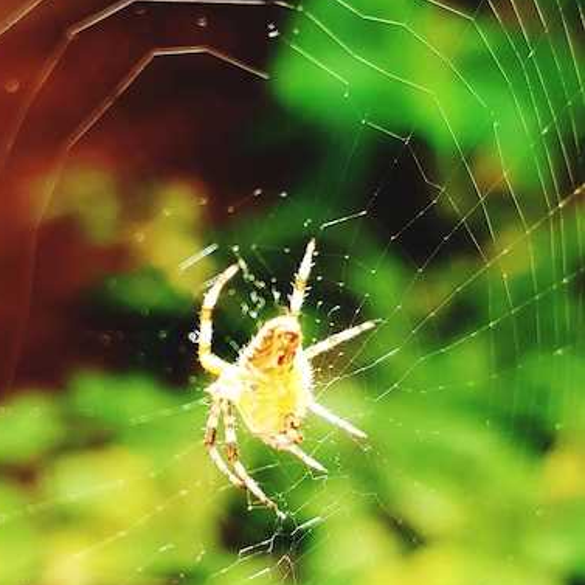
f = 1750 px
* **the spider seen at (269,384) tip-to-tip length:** 2.7cm.
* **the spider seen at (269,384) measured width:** 1.9cm.
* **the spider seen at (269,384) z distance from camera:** 18.1cm.
